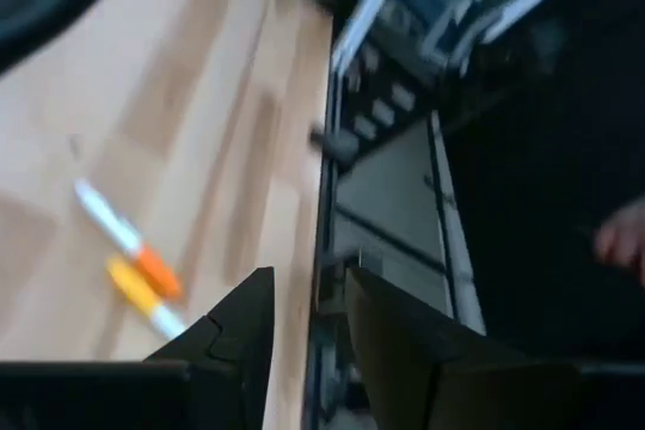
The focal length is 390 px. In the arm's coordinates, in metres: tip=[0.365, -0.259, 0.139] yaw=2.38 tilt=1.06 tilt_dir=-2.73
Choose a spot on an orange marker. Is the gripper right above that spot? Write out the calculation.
Orange marker: at (127, 239)
Where the gripper would land: (144, 377)
Offset right in the image ≈ -0.029 m
Offset up in the image ≈ 0.074 m
Image right, in the arm's axes = (cos(yaw), sin(yaw)) = (cos(2.38), sin(2.38)) = (-0.724, 0.690)
Image up, in the arm's axes = (-sin(yaw), cos(yaw)) = (-0.690, -0.724)
Move = offset right × image right + offset up × image up = -0.029 × (-0.724, 0.690) + 0.074 × (-0.690, -0.724) = (-0.030, -0.074) m
Target = tip + move = (0.365, -0.259) + (-0.030, -0.074) = (0.335, -0.333) m
Length of the move = √((-0.030)² + (-0.074)²) = 0.080 m
Lined up (within 0.02 m)? 0.080 ≥ 0.02, so no
